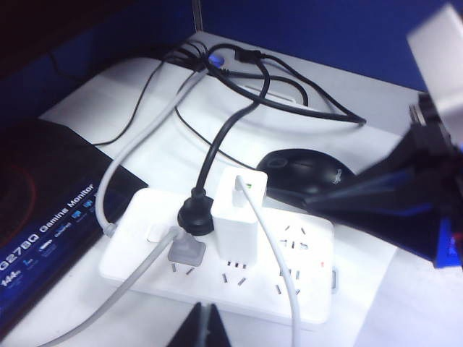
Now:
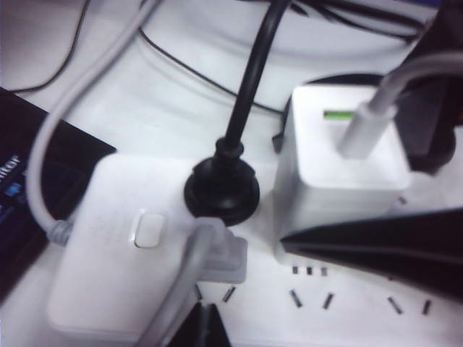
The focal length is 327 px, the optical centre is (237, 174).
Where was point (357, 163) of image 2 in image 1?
[237, 206]
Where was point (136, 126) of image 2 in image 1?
[162, 172]
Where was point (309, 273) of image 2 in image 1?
[236, 266]
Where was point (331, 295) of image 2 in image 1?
[244, 279]
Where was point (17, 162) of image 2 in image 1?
[92, 188]
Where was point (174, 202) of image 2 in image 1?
[172, 219]
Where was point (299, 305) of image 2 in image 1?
[226, 282]
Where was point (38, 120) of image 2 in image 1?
[106, 164]
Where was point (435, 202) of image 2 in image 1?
[326, 236]
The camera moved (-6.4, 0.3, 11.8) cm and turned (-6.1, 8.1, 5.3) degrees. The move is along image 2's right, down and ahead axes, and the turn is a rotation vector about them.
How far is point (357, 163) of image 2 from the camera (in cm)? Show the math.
In image 1: (237, 206)
Lens distortion: small
Without the rotation = (237, 206) rotated by (6.1, -8.1, -5.3) degrees = (192, 173)
Shift in x = 192 − 357 = -165 px
Pixels from centre = 192 − 237 = -45 px
Depth = (focal length × move right − pixels from centre × move ahead) ÷ shift = (327 × (-6.4) − (-45) × 11.8) ÷ (-165) = (-2092.8 − (-531)) ÷ (-165) = -1561.8 ÷ (-165) = 9.5 cm
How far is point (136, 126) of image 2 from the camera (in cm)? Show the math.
In image 1: (162, 172)
Lens distortion: small
Without the rotation = (162, 172) rotated by (6.1, -8.1, -5.3) degrees = (109, 146)
Shift in x = 109 − 136 = -27 px
Pixels from centre = 109 − 237 = -128 px
Depth = (focal length × move right − pixels from centre × move ahead) ÷ shift = (327 × (-6.4) − (-128) × 11.8) ÷ (-27) = (-2092.8 − (-1510.4)) ÷ (-27) = -582.4 ÷ (-27) = 21.6 cm
